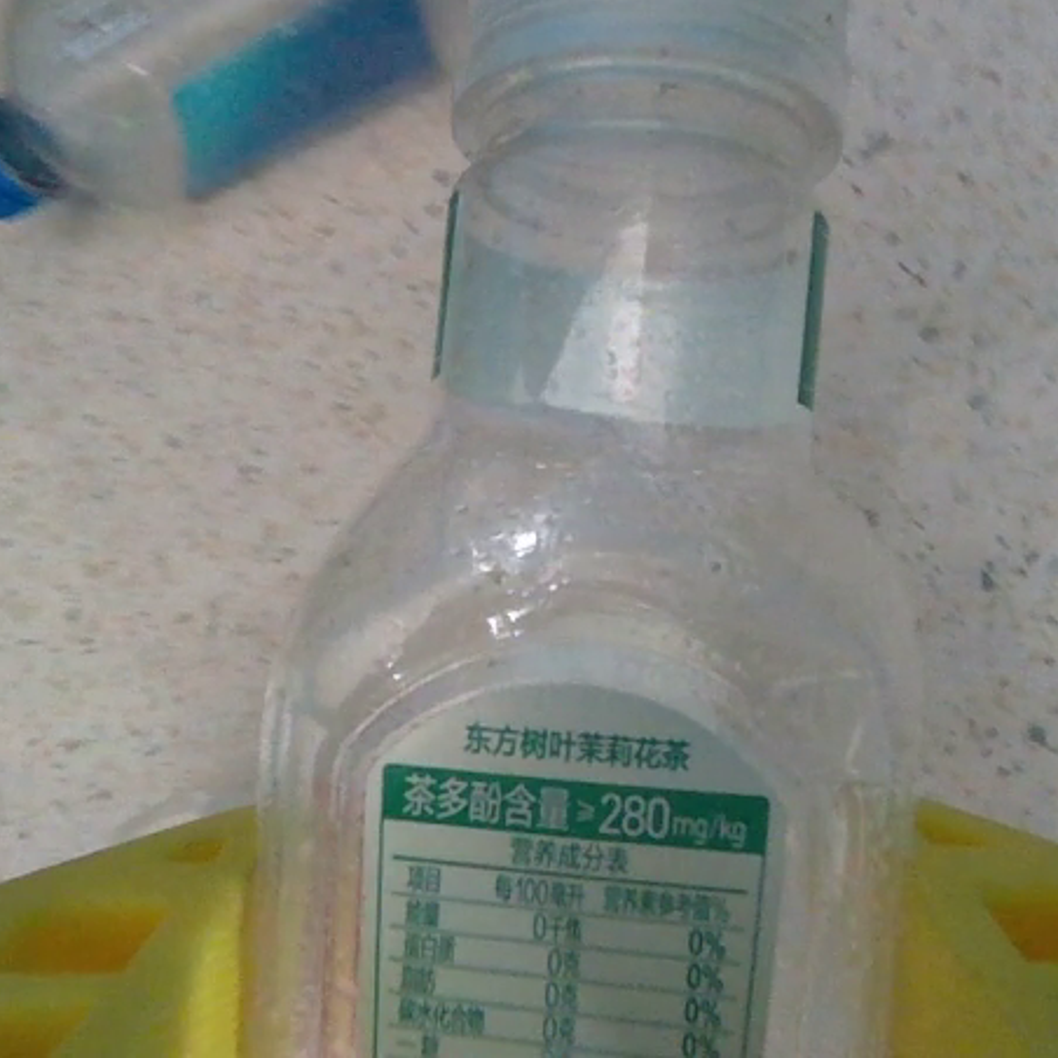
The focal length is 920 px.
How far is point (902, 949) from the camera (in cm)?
7.2
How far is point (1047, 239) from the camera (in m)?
0.19
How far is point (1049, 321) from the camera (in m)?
0.18
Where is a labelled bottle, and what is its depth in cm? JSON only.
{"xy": [172, 62], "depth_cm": 22.1}
